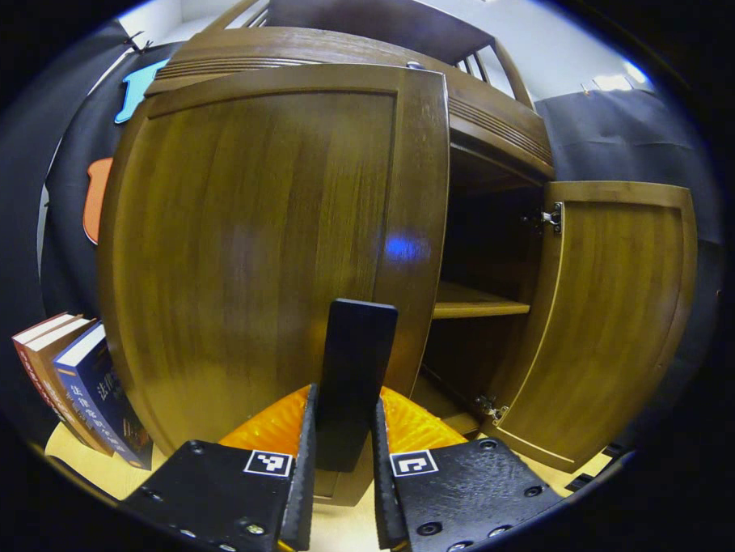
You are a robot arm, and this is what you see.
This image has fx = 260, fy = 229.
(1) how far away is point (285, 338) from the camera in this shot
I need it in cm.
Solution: 13.8 centimetres
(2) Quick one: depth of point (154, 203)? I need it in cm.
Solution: 12.3 centimetres
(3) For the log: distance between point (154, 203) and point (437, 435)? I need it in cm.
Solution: 21.7 centimetres
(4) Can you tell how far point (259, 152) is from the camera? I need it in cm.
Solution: 12.3 centimetres
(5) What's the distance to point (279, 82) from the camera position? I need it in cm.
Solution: 11.4 centimetres
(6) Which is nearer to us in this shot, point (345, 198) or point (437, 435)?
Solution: point (437, 435)
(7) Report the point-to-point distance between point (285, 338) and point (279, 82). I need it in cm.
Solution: 18.4 centimetres
